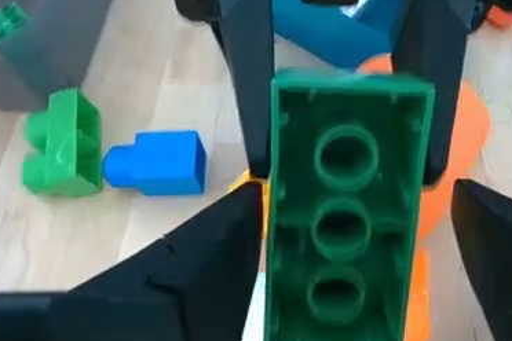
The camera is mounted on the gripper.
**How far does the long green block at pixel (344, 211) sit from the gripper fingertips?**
11 mm

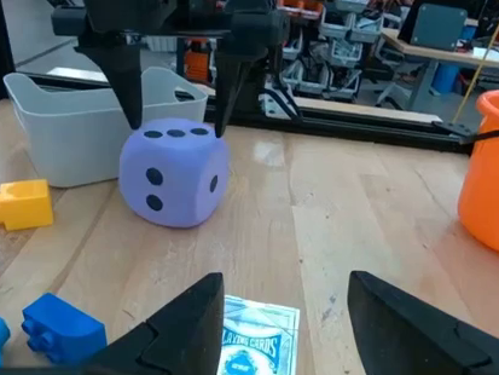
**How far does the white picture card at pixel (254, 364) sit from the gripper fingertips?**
144 mm

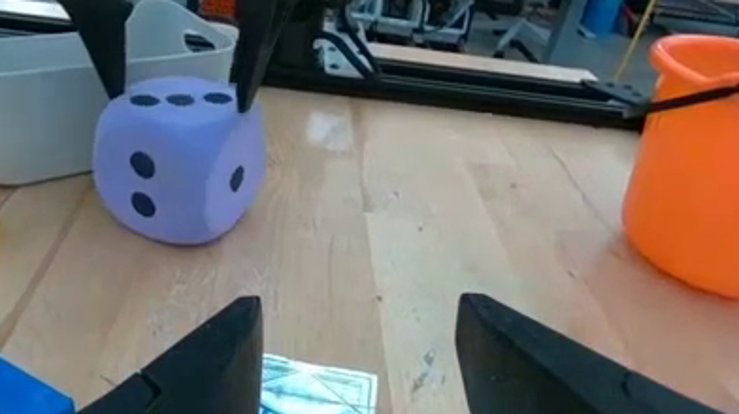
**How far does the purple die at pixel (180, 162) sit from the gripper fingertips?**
245 mm

